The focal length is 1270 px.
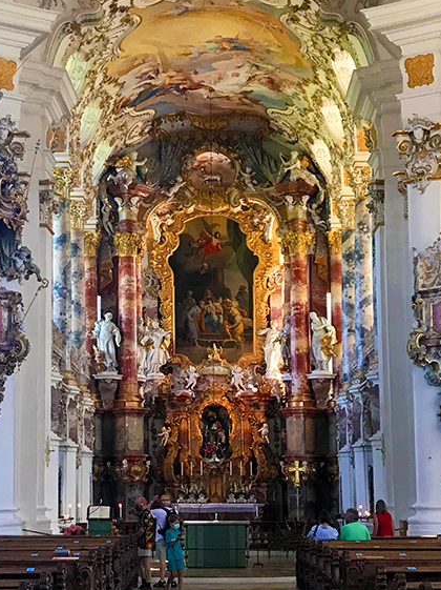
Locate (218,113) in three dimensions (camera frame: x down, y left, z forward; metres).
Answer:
(-4.81, 0.04, 33.35)

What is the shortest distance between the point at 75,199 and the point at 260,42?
17.6 ft

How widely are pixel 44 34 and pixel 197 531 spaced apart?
10790 mm

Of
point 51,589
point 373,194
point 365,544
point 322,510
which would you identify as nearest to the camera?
point 51,589

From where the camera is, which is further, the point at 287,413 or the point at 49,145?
the point at 287,413

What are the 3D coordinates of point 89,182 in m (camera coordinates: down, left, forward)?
(-2.78, 3.24, 31.23)

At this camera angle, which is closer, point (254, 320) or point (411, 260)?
point (411, 260)

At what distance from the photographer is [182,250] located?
36.1 m

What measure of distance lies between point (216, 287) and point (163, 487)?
19.2 feet

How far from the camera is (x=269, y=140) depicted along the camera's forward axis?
115ft

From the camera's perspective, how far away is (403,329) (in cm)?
2015

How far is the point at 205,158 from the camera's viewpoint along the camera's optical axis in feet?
109

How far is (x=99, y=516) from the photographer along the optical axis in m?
26.5

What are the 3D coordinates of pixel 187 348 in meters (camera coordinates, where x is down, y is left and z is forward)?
(1.49, 0.93, 35.56)

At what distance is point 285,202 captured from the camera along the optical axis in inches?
1365

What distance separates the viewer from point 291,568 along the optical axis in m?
25.7

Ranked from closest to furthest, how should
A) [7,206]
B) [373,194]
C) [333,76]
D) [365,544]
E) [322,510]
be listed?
[365,544], [7,206], [373,194], [333,76], [322,510]

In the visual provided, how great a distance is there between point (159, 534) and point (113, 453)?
1342 cm

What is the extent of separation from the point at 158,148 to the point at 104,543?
800 inches

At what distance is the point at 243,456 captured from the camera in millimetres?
34167

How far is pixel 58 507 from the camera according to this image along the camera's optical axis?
937 inches

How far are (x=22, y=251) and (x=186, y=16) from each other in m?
9.61

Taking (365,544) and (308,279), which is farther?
(308,279)
